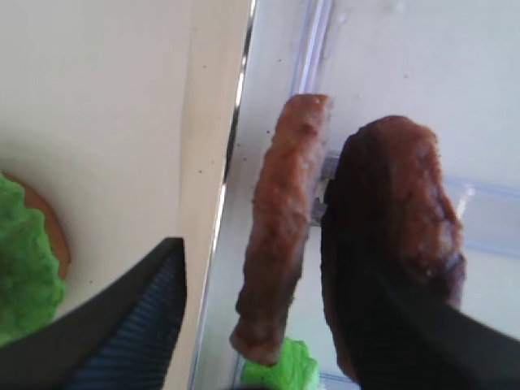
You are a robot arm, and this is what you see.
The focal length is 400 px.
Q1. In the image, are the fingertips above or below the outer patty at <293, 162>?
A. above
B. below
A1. B

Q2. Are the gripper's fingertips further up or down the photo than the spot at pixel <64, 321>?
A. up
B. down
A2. A

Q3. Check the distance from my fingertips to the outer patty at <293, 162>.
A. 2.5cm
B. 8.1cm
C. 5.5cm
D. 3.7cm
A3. D

